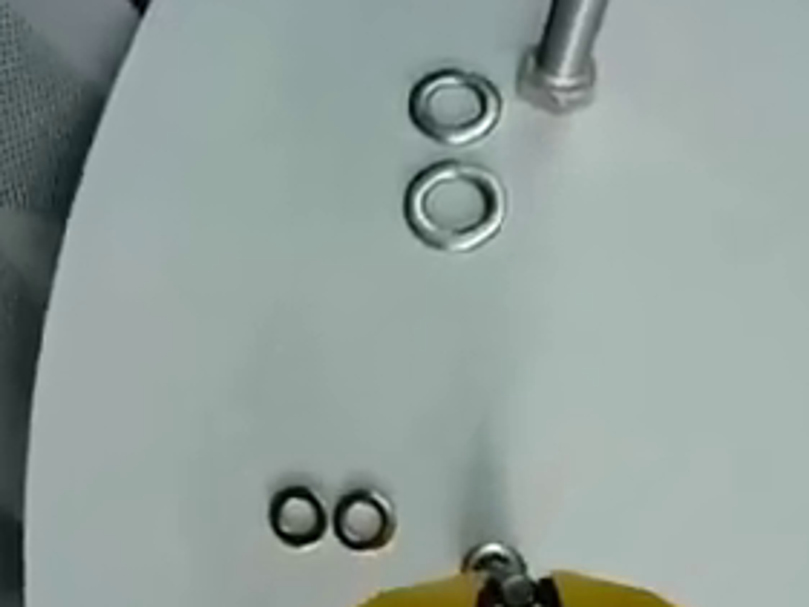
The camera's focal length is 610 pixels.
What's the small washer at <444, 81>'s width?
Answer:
3.4 centimeters.
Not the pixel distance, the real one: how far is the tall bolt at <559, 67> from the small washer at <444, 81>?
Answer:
4.7 centimeters.
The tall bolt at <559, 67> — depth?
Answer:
21.4 centimeters.
